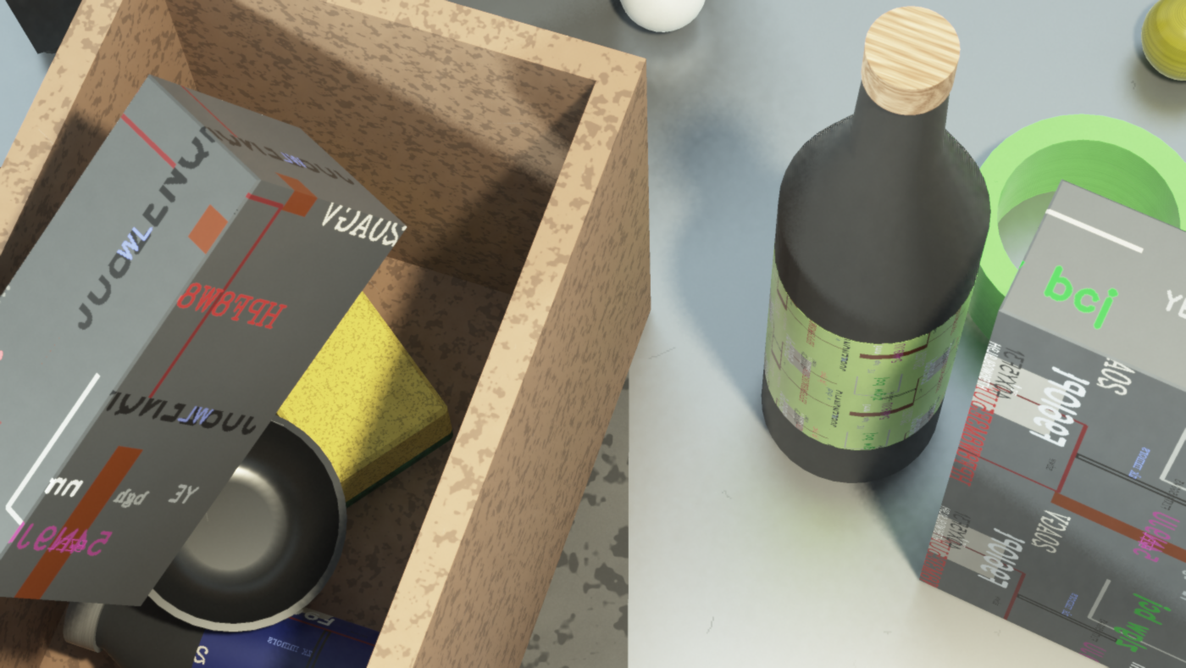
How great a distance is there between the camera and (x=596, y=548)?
1.05m

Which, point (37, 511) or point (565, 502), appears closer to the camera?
point (37, 511)

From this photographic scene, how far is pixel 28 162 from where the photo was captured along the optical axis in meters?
0.88

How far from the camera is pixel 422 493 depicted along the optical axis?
1061 millimetres

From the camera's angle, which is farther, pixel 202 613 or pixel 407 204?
pixel 407 204

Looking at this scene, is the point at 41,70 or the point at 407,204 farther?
the point at 41,70

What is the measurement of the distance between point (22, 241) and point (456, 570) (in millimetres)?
197

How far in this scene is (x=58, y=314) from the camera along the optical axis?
0.81 metres

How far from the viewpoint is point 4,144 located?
1136mm

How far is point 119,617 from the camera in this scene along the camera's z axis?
3.272ft

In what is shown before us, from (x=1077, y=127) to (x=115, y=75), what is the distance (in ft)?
1.33

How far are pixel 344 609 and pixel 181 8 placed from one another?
10.17 inches

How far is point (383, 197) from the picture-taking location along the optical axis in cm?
104.6

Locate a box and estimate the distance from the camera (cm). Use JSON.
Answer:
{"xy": [165, 335], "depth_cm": 79.4}

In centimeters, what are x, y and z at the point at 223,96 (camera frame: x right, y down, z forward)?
(-14.8, -9.5, 100.9)

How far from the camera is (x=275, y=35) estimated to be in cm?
94.3

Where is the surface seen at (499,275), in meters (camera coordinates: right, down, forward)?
(-0.040, -0.025, 1.081)

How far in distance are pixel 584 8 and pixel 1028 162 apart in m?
0.22
